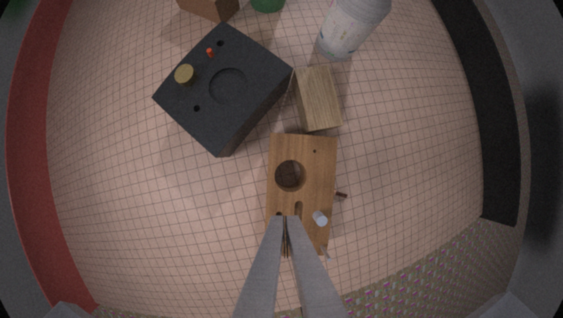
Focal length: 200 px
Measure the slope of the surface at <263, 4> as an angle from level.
83°.
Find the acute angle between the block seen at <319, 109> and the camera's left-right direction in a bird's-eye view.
78°.
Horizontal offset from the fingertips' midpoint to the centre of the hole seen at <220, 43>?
19 cm.
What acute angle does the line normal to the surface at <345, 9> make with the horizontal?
0°.
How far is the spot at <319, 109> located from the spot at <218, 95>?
12 cm.
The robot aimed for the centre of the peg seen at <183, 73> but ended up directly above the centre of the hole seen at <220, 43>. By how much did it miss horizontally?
5 cm.
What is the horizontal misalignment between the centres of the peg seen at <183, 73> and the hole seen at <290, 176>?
16 cm.
